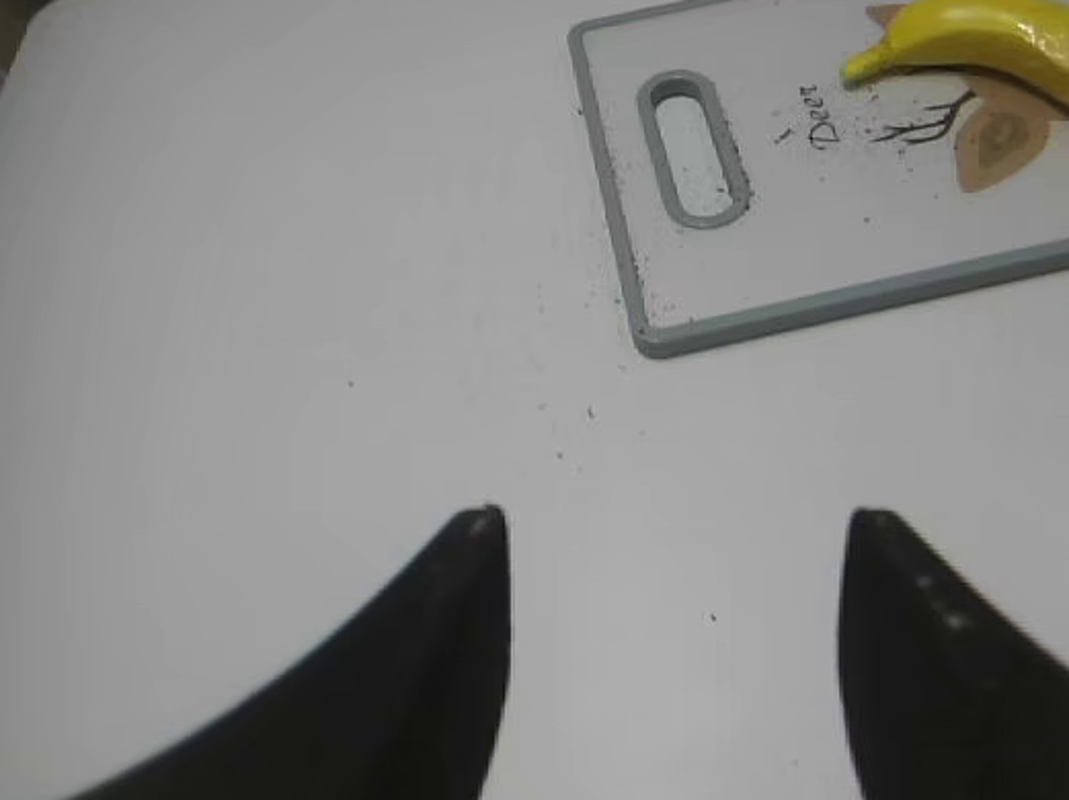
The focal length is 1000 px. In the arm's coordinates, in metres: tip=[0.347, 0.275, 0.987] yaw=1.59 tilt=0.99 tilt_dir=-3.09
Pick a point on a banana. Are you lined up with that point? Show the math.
Banana: at (1016, 33)
Where the gripper would land, going straight down: below the image
Offset right in the image ≈ 0.150 m
Offset up in the image ≈ 0.334 m
Image right, in the arm's axes = (cos(yaw), sin(yaw)) = (cos(1.59), sin(1.59)) = (-0.019, 1.000)
Image up, in the arm's axes = (-sin(yaw), cos(yaw)) = (-1.000, -0.019)
Move = offset right × image right + offset up × image up = 0.150 × (-0.019, 1.000) + 0.334 × (-1.000, -0.019) = (-0.337, 0.144) m
Goal = tip + move = (0.347, 0.275) + (-0.337, 0.144) = (0.010, 0.419) m
Distance to move = √((-0.337)² + 0.144²) = 0.366 m
Lined up (within 0.02 m)? 0.366 ≥ 0.02, so no
